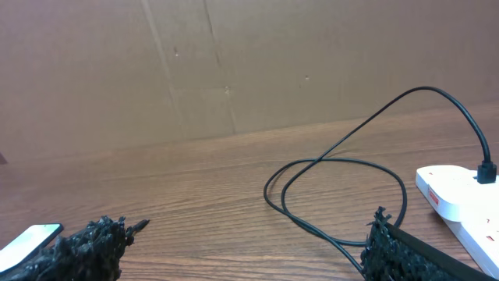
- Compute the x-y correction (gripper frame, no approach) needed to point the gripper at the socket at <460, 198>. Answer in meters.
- 0.217 meters to the right; 0.091 meters down
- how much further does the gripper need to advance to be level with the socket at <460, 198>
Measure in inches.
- approx. 5.4 inches
